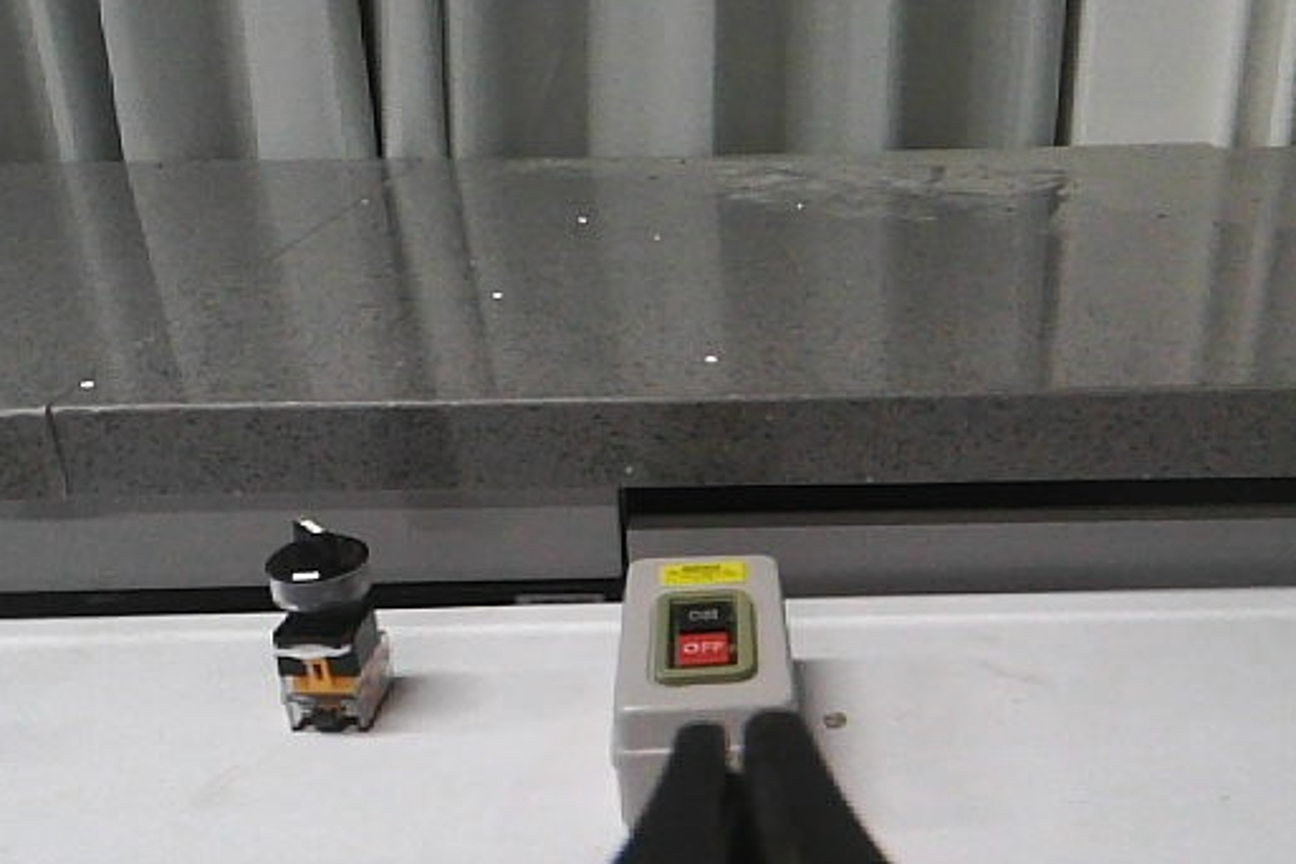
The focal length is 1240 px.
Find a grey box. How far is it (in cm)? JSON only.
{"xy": [708, 683], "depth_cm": 39.0}
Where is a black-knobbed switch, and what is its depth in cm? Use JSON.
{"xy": [324, 630], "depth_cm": 43.4}
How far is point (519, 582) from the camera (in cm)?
54.3
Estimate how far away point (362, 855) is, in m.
0.39
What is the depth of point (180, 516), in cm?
52.0
